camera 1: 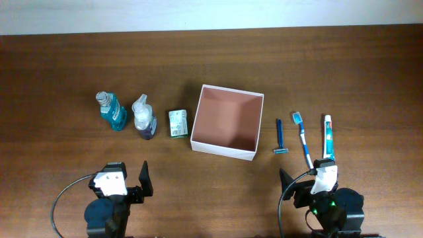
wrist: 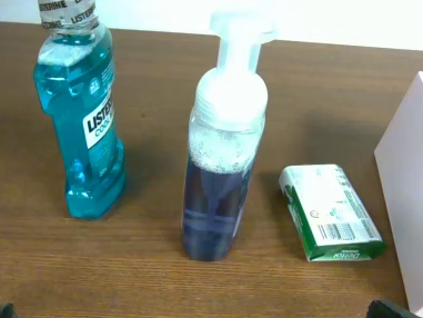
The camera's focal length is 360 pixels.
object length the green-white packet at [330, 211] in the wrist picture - 8.7 centimetres
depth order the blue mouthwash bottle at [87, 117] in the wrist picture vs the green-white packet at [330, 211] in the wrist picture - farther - the green-white packet
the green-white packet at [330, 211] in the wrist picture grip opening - 5.5 centimetres
